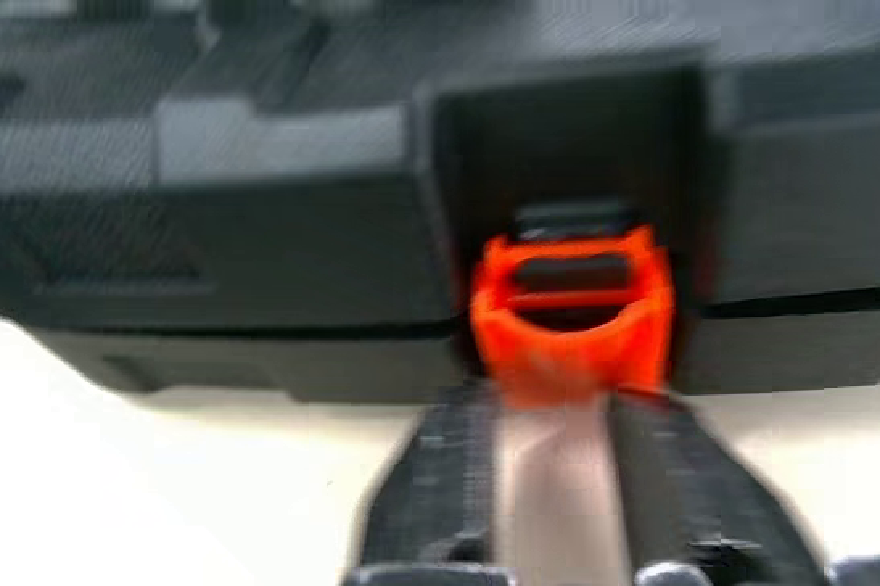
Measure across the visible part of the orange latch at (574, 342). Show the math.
Actual size: about 2.4 cm
Edge pixels: (568, 240), (578, 399)
Apparent size = sqrt((578 - 568)^2 + (399 - 240)^2) = 159 px
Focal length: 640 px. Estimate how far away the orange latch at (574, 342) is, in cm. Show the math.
Distance = focal length * actual size / apparent size = 640 * 2.4 / 159 = 9.7 cm
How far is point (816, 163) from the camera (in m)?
0.077
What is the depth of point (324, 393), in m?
0.125
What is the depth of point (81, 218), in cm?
9.2
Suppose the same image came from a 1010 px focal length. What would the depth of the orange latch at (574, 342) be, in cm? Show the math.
Distance = focal length * actual size / apparent size = 1010 * 2.4 / 159 = 15.2 cm
